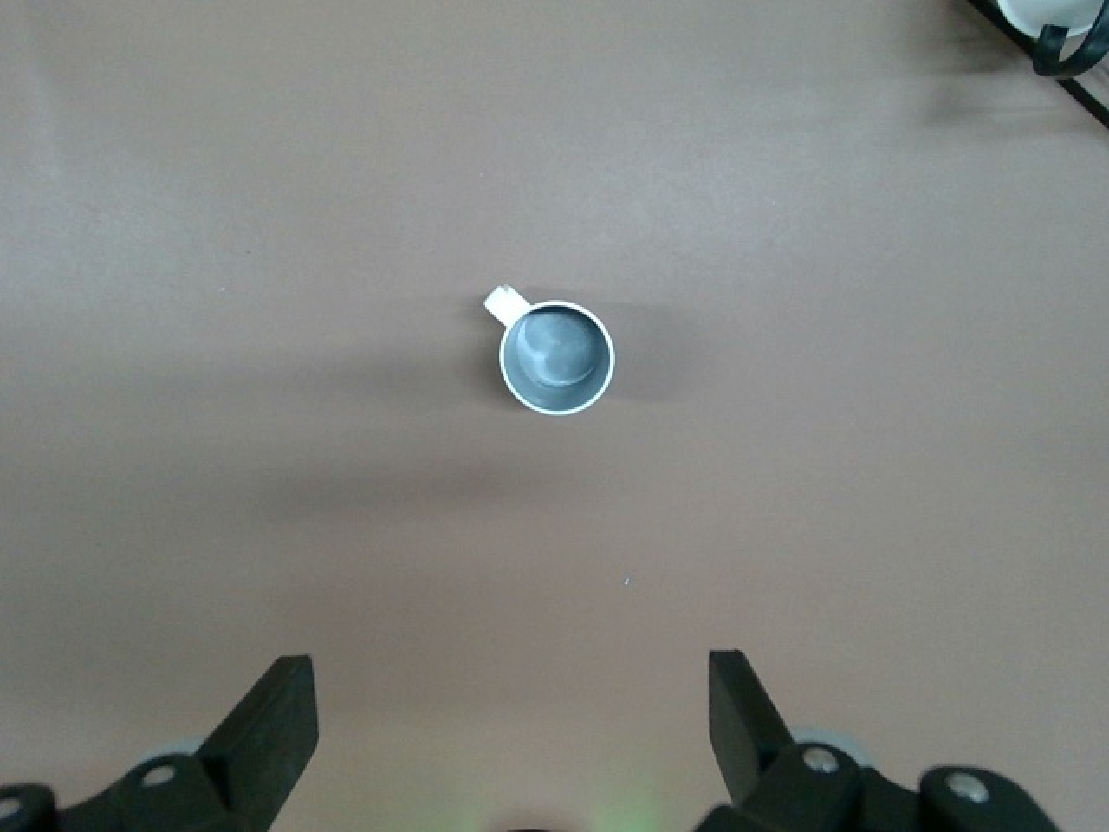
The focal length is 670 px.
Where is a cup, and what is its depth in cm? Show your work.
Position in the image: (557, 345)
Endpoints: (500, 358), (607, 332)
Apparent span = sqrt((607 - 500)^2 + (358 - 332)^2) = 110 px
Real span ≈ 8.9 cm
Distance from the camera = focal length * real span / apparent span = 670 * 8.9 / 110 = 54.2 cm
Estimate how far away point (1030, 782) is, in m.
0.653
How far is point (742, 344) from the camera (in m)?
0.565
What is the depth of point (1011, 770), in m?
0.650
